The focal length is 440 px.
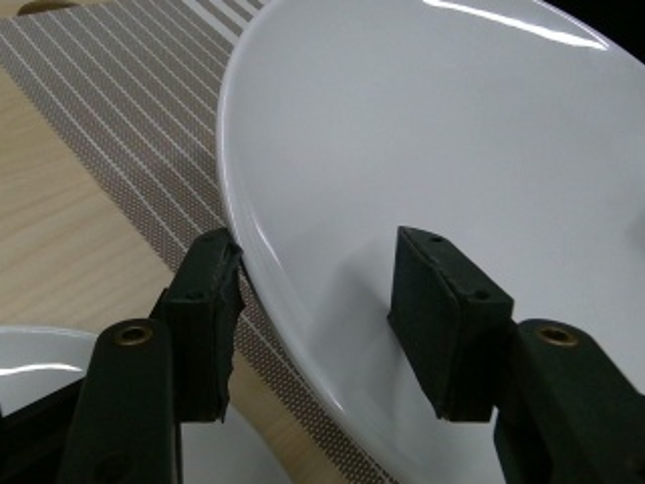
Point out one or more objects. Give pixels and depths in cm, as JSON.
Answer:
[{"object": "plate", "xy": [480, 132], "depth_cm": 16.2}, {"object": "placemat", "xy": [115, 132], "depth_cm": 24.0}]

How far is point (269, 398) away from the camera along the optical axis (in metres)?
0.182

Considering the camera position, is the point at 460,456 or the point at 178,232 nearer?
the point at 460,456

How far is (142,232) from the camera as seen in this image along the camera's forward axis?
20.7 cm

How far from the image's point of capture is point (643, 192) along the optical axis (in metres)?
0.175

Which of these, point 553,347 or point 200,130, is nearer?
point 553,347

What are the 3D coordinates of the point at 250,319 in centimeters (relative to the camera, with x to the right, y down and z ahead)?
(-3.3, 3.6, 20.0)

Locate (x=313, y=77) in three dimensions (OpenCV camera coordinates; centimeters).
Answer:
(-0.3, -4.8, 12.7)

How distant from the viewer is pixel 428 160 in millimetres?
142

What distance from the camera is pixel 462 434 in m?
0.087

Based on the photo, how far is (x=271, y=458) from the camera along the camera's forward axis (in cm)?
15.5

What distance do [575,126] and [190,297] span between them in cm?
17.1

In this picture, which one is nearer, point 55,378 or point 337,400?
point 337,400

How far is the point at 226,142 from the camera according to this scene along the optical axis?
0.095 metres

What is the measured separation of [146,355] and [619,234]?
0.161m

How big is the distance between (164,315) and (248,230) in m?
0.029

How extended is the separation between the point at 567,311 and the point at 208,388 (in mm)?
105

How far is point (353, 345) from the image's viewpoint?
0.092m
